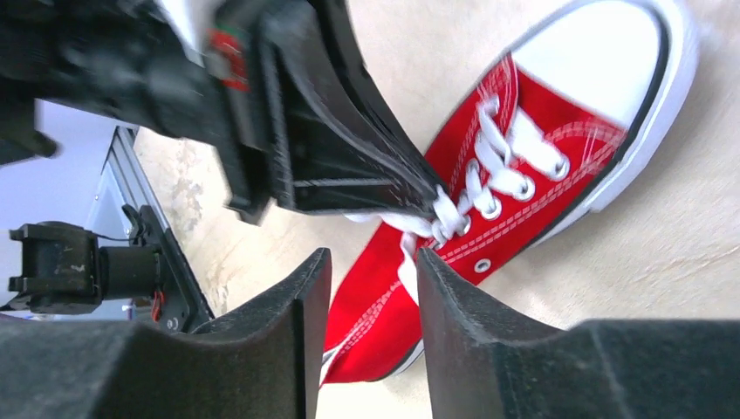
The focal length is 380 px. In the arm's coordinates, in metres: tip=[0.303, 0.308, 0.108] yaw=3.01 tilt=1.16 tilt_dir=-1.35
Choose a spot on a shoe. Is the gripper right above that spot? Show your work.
Shoe: at (548, 139)
Going straight down, the gripper lands at: (476, 259)
Offset right in the picture ≈ 0.056 m
Offset up in the picture ≈ 0.049 m
Picture right, in the arm's axes = (cos(yaw), sin(yaw)) = (cos(3.01), sin(3.01)) = (-0.991, 0.131)
Picture up, in the arm's axes = (-sin(yaw), cos(yaw)) = (-0.131, -0.991)
Move = offset right × picture right + offset up × picture up = 0.056 × (-0.991, 0.131) + 0.049 × (-0.131, -0.991) = (-0.062, -0.041) m
New position = tip + move = (0.303, 0.308) + (-0.062, -0.041) = (0.241, 0.267) m
Length of the move = √((-0.062)² + (-0.041)²) = 0.074 m
Lined up (within 0.02 m)? 0.074 ≥ 0.02, so no
